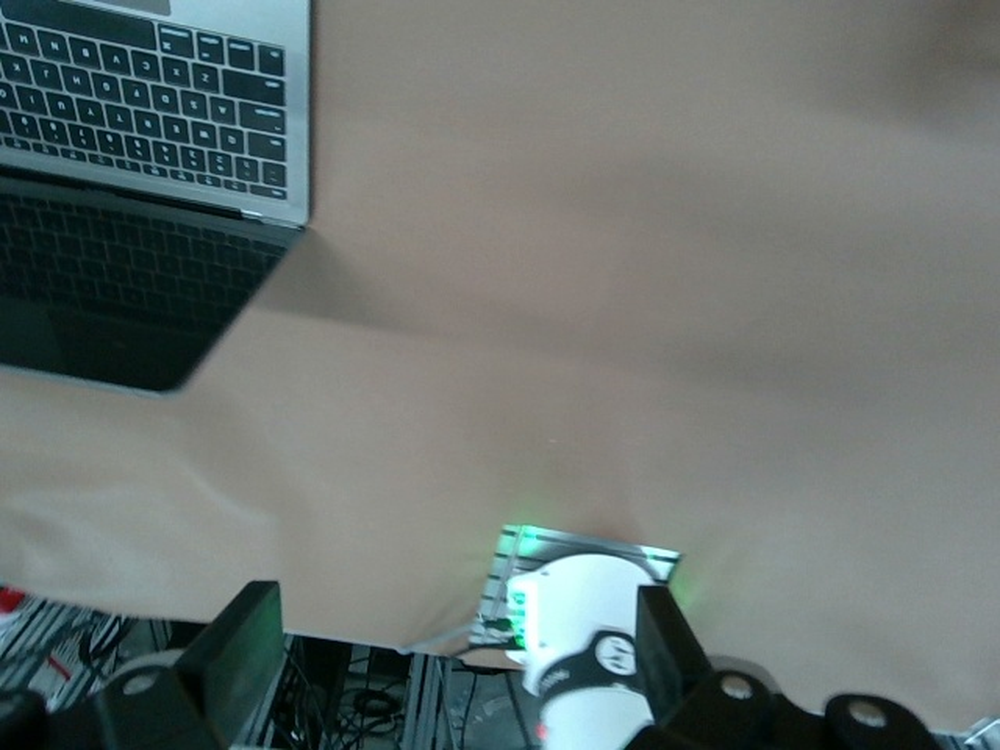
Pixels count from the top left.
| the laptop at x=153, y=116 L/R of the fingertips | left |
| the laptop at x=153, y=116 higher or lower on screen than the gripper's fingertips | higher |
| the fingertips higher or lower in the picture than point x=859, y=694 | higher |
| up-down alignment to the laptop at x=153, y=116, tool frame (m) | 0.208 up |
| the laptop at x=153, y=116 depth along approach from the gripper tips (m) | 0.272 |
